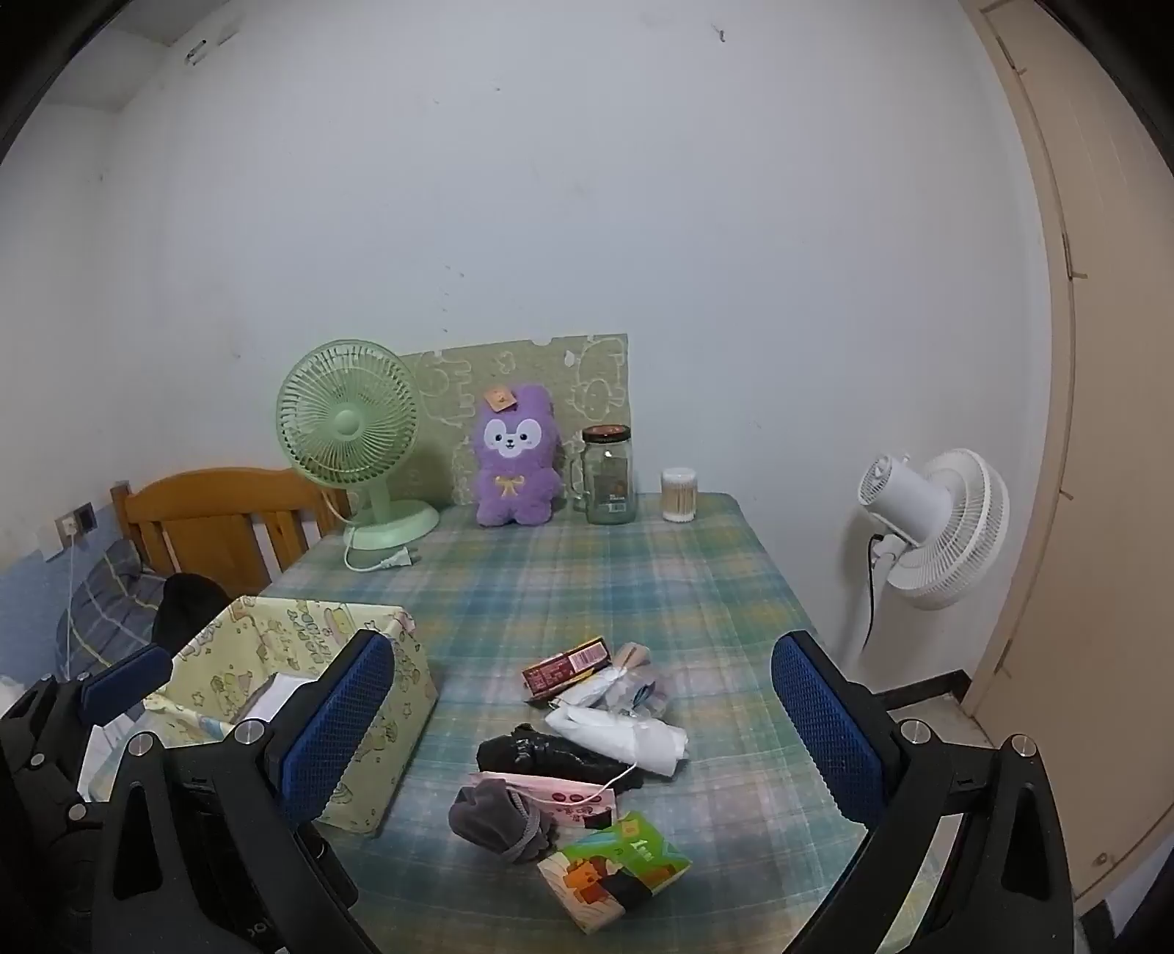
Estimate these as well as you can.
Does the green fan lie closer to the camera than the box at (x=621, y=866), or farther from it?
farther
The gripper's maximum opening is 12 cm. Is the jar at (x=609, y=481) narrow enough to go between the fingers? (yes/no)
yes
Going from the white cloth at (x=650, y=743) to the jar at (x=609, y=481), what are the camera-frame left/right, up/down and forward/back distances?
left by 0.2 cm / up by 17.7 cm / forward by 42.8 cm
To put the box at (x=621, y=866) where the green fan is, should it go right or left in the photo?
left
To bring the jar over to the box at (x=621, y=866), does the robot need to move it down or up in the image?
down
